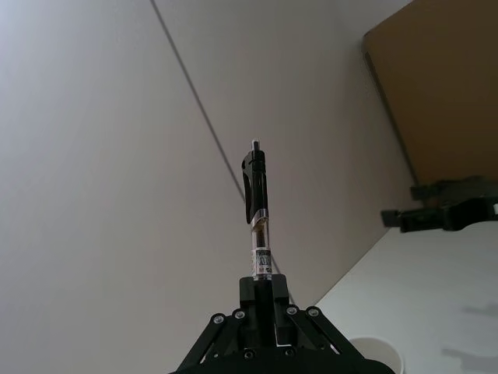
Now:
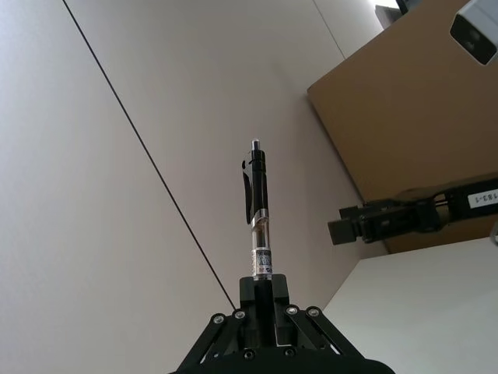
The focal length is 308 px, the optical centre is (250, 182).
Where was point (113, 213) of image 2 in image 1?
[161, 153]
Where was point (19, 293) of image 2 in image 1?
[81, 217]
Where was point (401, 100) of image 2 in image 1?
[472, 53]
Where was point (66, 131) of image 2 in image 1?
[119, 68]
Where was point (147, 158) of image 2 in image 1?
[194, 101]
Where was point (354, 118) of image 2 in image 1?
[412, 71]
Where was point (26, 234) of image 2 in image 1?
[85, 165]
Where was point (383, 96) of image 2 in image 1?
[450, 47]
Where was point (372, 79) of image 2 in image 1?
[440, 26]
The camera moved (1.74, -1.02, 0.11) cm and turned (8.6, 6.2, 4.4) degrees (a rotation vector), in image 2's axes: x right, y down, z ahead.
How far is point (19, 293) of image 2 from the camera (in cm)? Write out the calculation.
Match in image 1: (81, 217)
Lens distortion: small
Corrected for the turn = (81, 217) rotated by (-8.6, -6.2, -4.4) degrees = (33, 285)
Parallax in x = 33 - 19 = 14 px
Pixels from centre = 33 - 250 = -217 px
Depth = (focal length * move right - pixels from centre * move ahead) / parallax = (308 * 1.74 - (-217) * 0.11) / 14 = (535.92 - (-23.87)) / 14 = 559.79 / 14 = 40.0 cm
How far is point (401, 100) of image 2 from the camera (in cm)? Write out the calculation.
Match in image 1: (472, 53)
Lens distortion: small
Corrected for the turn = (472, 53) rotated by (-8.6, -6.2, -4.4) degrees = (408, 97)
Parallax in x = 408 - 401 = 7 px, too small to triangulate
Estimated depth: about 74.8 cm
